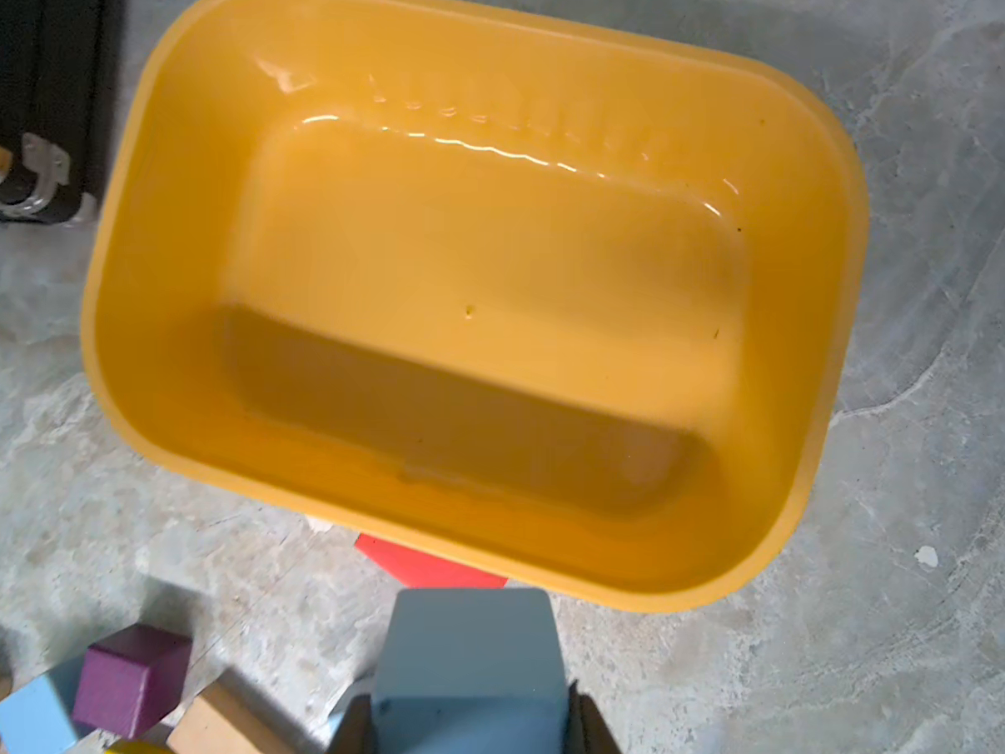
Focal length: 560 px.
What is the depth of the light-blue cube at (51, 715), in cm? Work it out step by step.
Actual size ~ 3.0 cm
Edges: (30, 681), (71, 746)
Size in the image = sqrt((71 - 30)**2 + (746 - 681)**2) = 77 px
Distance from the camera = focal length * actual size / size in the image = 560 * 3.0 / 77 = 21.8 cm
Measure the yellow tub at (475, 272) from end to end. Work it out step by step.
Actual size ~ 25.5 cm
Edges: (107, 195), (839, 371)
Size in the image = sqrt((839 - 107)**2 + (371 - 195)**2) = 753 px
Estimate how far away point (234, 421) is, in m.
0.235
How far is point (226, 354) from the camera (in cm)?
25.4
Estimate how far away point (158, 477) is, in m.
0.257
